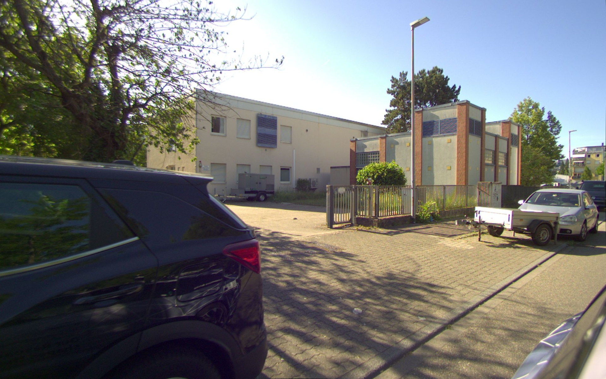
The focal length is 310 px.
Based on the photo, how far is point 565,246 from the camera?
26.1ft

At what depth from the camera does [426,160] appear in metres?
20.4

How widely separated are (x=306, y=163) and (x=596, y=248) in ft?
78.4

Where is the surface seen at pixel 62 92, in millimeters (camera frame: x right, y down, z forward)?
(-4866, -1857, 6458)

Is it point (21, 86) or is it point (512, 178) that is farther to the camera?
point (512, 178)

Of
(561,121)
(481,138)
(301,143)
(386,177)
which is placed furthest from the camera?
(561,121)

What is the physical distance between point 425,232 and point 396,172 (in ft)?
31.1

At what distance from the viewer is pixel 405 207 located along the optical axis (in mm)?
11355

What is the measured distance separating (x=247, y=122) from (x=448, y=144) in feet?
50.7

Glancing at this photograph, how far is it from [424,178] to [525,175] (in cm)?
1579

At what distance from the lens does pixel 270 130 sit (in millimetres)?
27411

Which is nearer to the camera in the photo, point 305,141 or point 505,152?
point 505,152

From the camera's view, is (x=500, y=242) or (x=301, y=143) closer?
(x=500, y=242)

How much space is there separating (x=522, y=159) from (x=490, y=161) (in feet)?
34.9

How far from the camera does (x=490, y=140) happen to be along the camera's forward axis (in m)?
21.1

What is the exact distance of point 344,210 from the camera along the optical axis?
10.5 m

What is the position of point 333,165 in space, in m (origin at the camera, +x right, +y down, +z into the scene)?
(3.28, -1.88, 30.06)

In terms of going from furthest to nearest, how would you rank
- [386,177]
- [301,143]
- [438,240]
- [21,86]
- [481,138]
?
[301,143] > [481,138] > [386,177] > [438,240] > [21,86]

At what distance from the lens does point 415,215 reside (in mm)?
11359

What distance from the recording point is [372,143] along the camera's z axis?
23489 millimetres

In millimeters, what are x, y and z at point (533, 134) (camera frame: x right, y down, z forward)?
(33727, -7161, 45064)

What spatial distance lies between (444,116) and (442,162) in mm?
2710

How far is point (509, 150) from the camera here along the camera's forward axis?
23.7m
